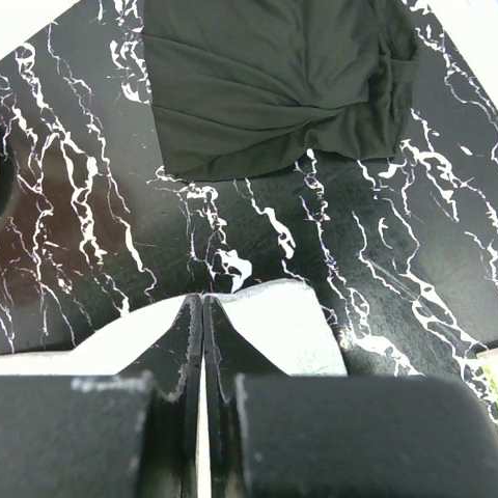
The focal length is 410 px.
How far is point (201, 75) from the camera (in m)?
0.36
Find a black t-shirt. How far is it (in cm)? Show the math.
Pixel: (259, 82)
Edges: (151, 90), (410, 90)
Size in the image = 410 − 151 = 259 px
Real size ≈ 23.0 cm
Depth = focal length × real size / size in the image = 410 × 23.0 / 259 = 36.4 cm
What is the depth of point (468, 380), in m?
0.33
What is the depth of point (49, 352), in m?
0.44
